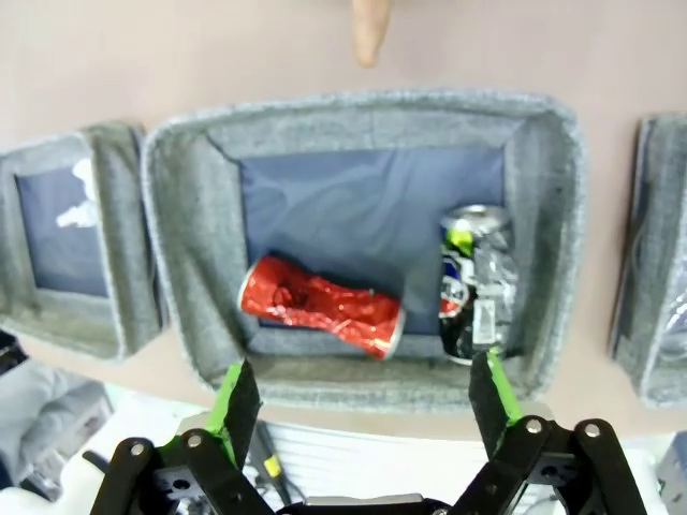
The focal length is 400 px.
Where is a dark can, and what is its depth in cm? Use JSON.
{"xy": [474, 281], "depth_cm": 26.8}
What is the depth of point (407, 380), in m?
0.302
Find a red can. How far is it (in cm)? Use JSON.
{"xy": [320, 306], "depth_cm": 29.8}
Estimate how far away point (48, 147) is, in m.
0.315
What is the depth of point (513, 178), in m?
0.271
